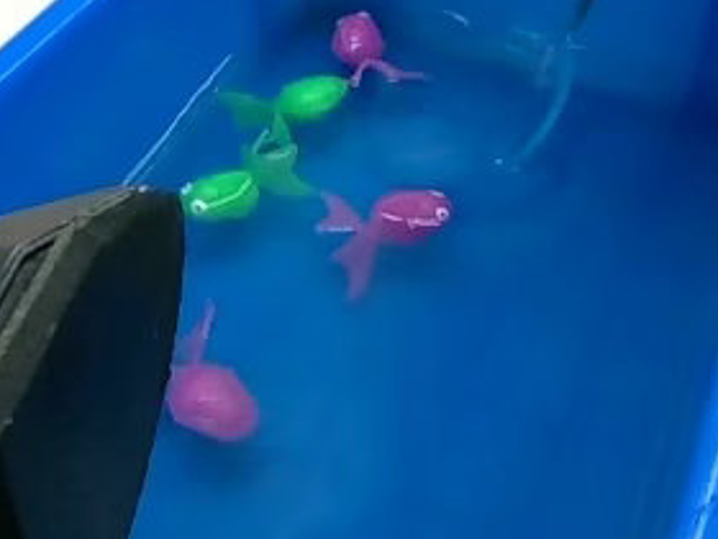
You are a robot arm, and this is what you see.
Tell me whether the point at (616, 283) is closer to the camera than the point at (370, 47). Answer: yes
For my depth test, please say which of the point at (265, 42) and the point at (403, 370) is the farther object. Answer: point at (265, 42)
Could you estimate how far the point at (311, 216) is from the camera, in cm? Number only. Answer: 29.3
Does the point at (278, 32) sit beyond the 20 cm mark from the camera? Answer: yes
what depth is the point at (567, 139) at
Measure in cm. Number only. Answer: 30.8
